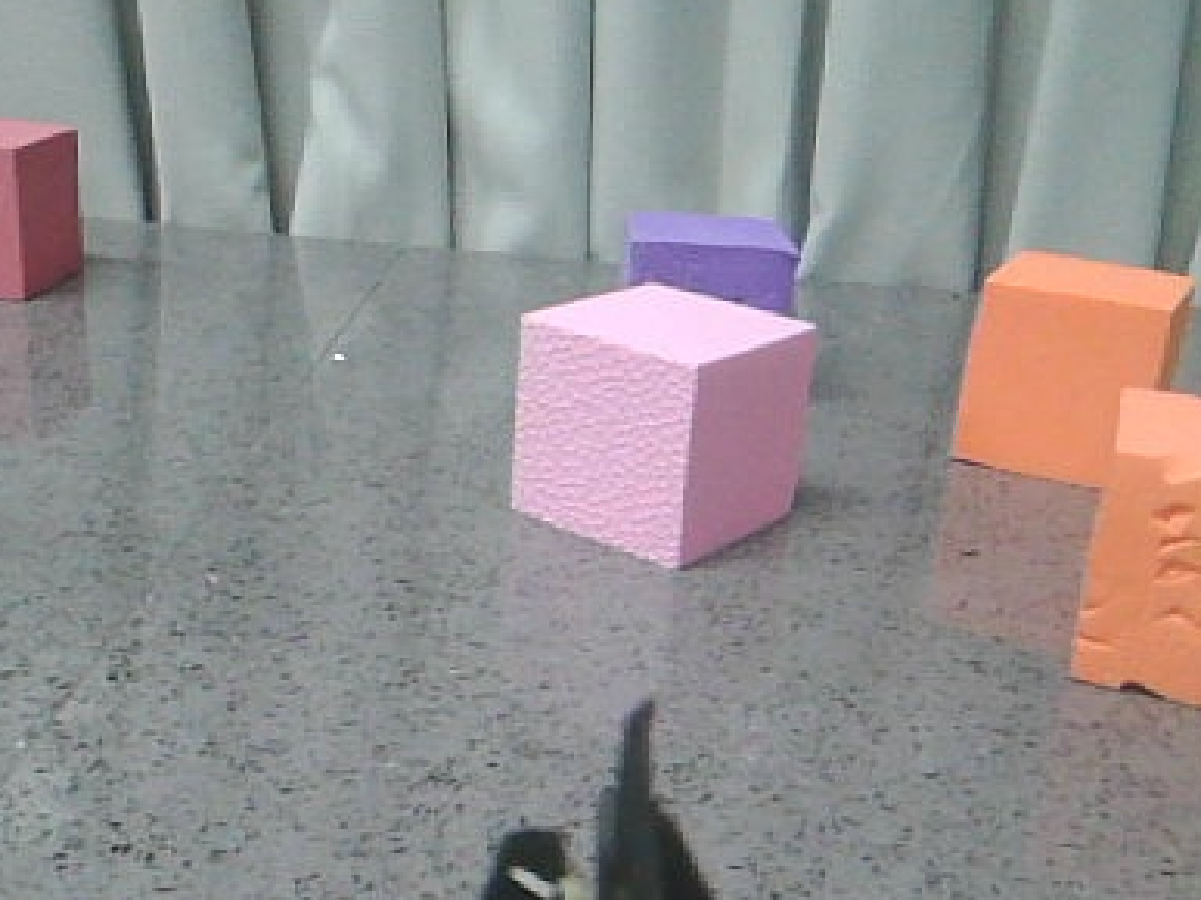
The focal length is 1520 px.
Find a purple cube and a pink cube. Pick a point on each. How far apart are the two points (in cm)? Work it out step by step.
Purple cube: pixel (712, 262), depth ≈ 53.7 cm
Pink cube: pixel (665, 423), depth ≈ 40.7 cm
Offset in the image plane ≈ 7.0 cm
Depth offset = 53.7 - 40.7 = 13.0 cm
Total distance = √(offset in the image plane² + depth offset²) = √(7.0² + 13.0²) = 14.8 cm
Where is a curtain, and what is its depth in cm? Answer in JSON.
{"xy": [513, 1], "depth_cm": 72.4}
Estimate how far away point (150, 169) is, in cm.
76.5
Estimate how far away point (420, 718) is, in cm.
33.4
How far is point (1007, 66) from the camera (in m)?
0.72
